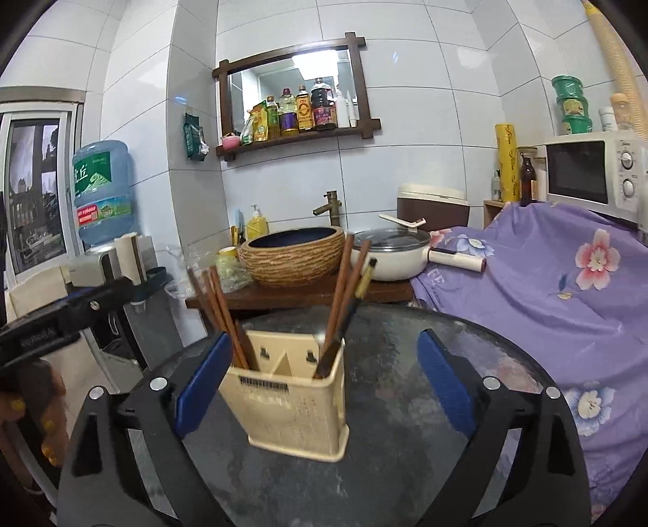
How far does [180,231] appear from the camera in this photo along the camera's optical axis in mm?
824

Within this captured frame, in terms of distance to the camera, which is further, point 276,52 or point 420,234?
point 276,52

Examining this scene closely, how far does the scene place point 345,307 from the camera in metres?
0.233

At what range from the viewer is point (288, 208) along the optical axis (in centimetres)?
114.2

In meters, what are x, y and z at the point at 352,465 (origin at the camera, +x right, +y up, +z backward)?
(0.035, -0.248, -0.228)

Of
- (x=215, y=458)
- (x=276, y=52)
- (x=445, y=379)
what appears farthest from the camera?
(x=276, y=52)

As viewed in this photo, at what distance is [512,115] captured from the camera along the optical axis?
784 mm

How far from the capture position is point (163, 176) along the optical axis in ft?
2.460

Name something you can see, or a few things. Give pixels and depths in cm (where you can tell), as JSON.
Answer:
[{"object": "beige two-compartment utensil holder", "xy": [291, 410], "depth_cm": 21.1}, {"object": "round dark glass table", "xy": [405, 410]}, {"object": "yellow-handled utensil", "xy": [364, 280], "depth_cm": 24.0}]

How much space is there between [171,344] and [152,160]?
767 mm

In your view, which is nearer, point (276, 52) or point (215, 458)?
point (215, 458)

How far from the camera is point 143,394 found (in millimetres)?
61

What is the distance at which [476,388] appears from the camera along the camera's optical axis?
0.226ft

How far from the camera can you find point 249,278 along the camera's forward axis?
87.5cm

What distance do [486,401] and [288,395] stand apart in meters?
0.181

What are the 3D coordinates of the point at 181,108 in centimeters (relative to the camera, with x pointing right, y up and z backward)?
(-58.4, 62.6, -75.7)

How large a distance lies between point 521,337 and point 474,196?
0.808 metres

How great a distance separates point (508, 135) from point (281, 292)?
111.6cm
